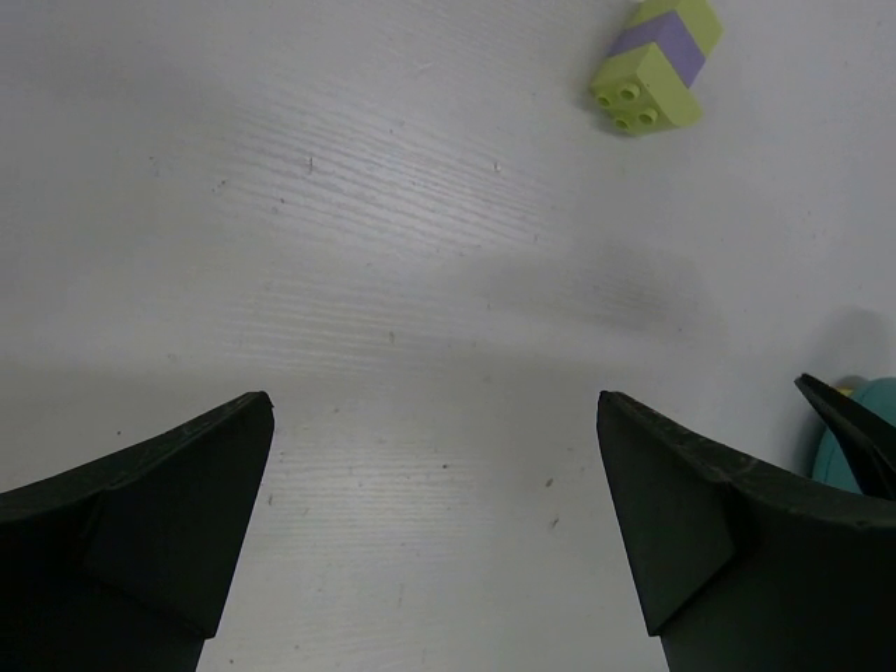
(1) Suppose the pale green brick at (639, 90) was the goal and the gripper had been traveling to the right as the camera sees it. Has it stopped short or overshot?
Solution: Stopped short
(2) Does the right side of the frame lie nearer to the purple brick at (667, 28) than the left side does?
Solution: Yes
(3) Suppose two grippers wait at opposite side edges of the image. Which one, right or left, has the longer reach to the pale green brick at (639, 90)?
Solution: Left
